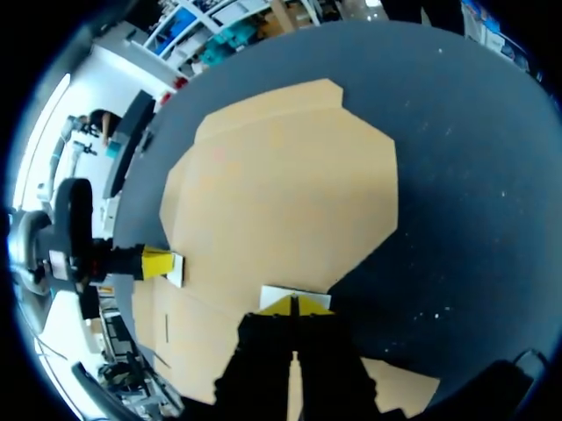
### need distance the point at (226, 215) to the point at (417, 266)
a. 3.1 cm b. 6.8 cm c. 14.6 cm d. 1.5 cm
c

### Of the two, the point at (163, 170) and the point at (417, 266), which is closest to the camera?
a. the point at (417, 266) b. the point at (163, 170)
a

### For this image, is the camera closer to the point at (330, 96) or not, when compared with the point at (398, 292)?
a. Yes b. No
b

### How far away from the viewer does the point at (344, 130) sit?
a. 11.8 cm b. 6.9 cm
a

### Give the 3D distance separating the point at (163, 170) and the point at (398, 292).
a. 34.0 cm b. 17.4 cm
a

